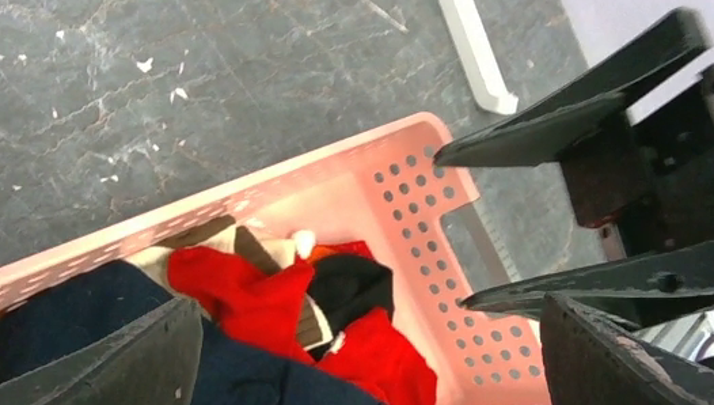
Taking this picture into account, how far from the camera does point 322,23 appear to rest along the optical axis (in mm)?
464

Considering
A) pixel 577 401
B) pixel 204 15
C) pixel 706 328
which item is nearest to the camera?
pixel 577 401

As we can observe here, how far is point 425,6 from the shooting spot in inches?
22.16

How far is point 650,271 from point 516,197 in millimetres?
344

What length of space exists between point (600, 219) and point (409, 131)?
135 mm

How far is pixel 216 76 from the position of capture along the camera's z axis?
1.262ft

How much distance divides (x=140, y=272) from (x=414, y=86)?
1.036 ft

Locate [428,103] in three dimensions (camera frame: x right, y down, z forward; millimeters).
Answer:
(63, -86, 519)

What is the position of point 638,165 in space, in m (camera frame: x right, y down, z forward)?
(0.129, -0.017, 0.264)

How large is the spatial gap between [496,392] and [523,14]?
0.470 metres

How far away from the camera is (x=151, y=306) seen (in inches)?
10.64

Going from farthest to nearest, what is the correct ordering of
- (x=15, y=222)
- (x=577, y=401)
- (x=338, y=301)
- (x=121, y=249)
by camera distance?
(x=338, y=301) > (x=15, y=222) > (x=121, y=249) > (x=577, y=401)

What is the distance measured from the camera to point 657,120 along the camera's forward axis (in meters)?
0.266

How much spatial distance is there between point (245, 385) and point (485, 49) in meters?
0.405

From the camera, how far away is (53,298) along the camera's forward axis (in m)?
0.246

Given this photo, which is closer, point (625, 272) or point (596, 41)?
point (625, 272)

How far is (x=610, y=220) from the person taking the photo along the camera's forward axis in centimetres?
28.6

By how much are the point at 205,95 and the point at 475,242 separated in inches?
7.69

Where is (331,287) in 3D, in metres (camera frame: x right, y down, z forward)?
(-0.015, 0.053, 0.362)

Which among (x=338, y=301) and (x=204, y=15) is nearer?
(x=338, y=301)

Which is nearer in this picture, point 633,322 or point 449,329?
point 633,322

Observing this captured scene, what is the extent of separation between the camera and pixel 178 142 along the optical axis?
351 millimetres

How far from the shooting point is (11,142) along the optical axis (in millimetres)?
294
